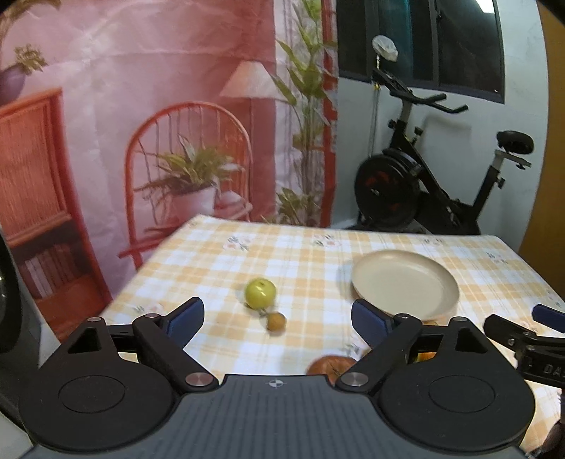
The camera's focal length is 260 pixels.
For the log: distance between the table at pixel (219,254) and pixel (423,259)? (in meters) A rough figure will do. Reply in plain English.
Answer: Approximately 0.41 metres.
For the log: distance between the small brownish round fruit at pixel (275,321) and the reddish fruit at pixel (330,365)? (in meters) A rough figure will do. Reply in plain English.
Answer: Approximately 0.12 metres.
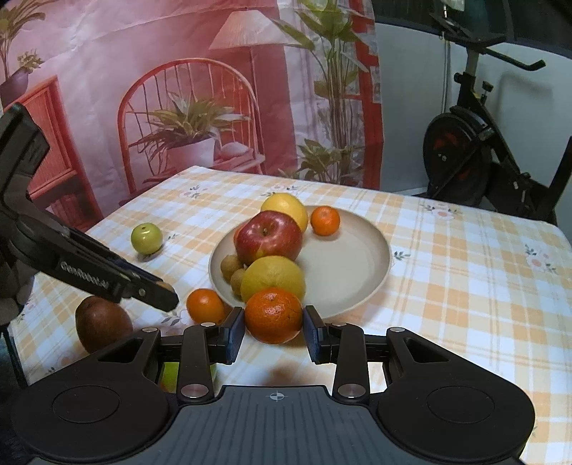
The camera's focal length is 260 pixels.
For the log: distance between the mandarin at pixel (273,315) and pixel (166,249)? (in meters) A rough figure will do. Reply in plain English.
Answer: Approximately 0.29 metres.
For the log: distance between pixel (339,285) and pixel (298,49)? (in meters) A rough figure will do. Reply in plain English.
Answer: Approximately 0.76 metres.
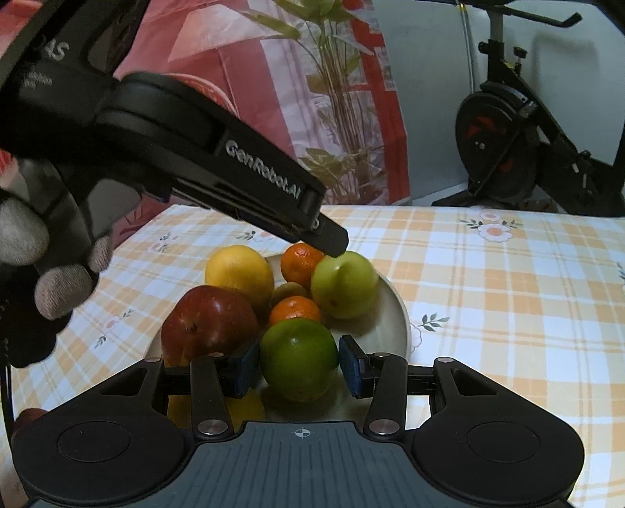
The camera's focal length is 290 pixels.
For the log: distance between pixel (520,359) and the bowl at pixel (387,313)? (in meters) A rough figure will do. Reply in plain English.
Answer: Approximately 0.10 metres.
For the log: distance between the green fruit at pixel (299,358) and pixel (191,123)? (in meters) A rough figure will do. Reply in plain English.
Answer: Approximately 0.10 metres.
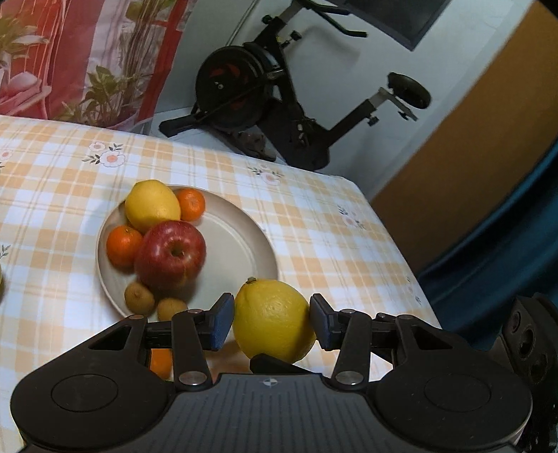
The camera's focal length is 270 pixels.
For the log: distance between the checked tablecloth at pixel (330,241) and pixel (414,346)? (in meters) A rough figure will do. Reply in plain English.
Answer: Approximately 0.36 metres.
For the log: distance between pixel (255,92) and the large yellow lemon at pixel (274,320)? (in meters) A rough figure will do. Reply in plain English.
Answer: Approximately 1.24 metres.
